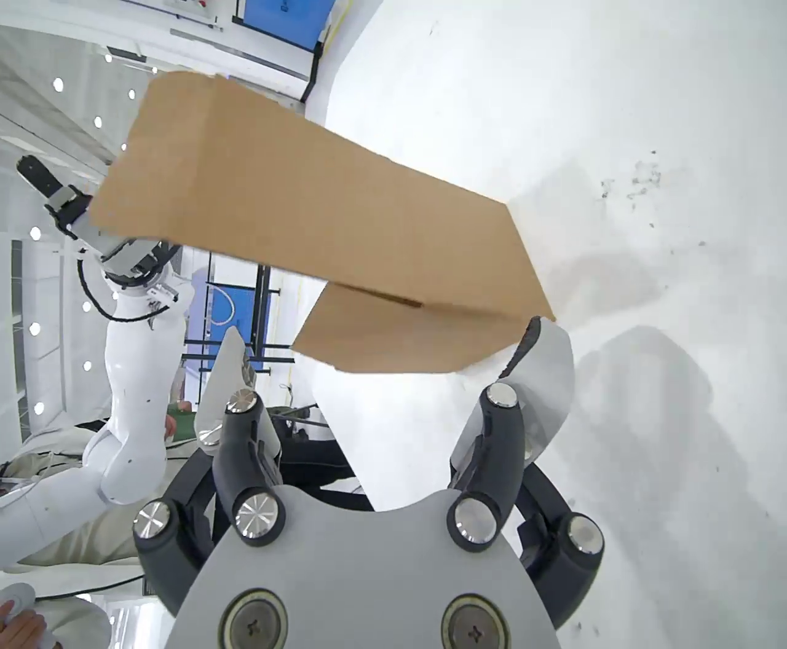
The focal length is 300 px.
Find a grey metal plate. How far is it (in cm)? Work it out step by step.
Pixel: (364, 580)
Edge pixels: (204, 567), (521, 567)
Size in the image = 521 - 204 = 317 px
Physical size ≈ 5.7 cm
Distance = focal length * physical size / size in the image = 300 * 5.7 / 317 = 5.4 cm
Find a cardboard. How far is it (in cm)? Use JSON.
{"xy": [427, 267], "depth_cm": 12.1}
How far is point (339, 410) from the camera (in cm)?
39.0
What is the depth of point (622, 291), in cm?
11.5
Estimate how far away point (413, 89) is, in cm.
28.2
